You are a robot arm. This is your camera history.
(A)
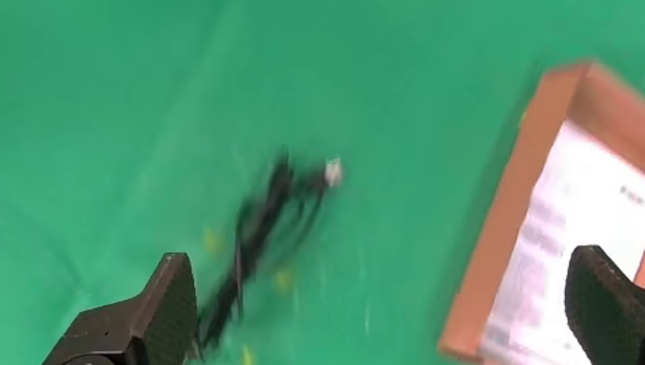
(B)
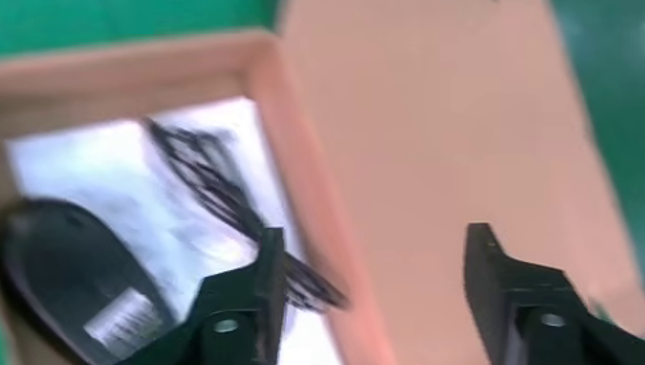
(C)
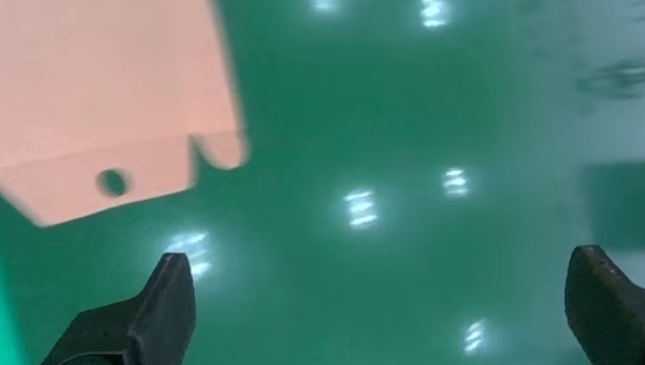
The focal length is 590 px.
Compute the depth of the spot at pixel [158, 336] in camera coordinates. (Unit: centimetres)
12.1 cm
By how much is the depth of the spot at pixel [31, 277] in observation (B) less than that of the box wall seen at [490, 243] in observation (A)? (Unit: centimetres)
16.3 cm
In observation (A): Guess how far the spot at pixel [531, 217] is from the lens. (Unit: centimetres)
48.4 cm
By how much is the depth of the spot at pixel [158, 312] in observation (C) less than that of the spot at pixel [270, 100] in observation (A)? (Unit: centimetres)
29.4 cm
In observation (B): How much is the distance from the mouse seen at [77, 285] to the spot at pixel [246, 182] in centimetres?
13.5 cm
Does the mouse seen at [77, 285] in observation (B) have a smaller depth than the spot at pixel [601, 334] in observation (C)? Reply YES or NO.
NO
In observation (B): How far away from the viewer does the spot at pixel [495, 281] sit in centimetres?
13.2 cm
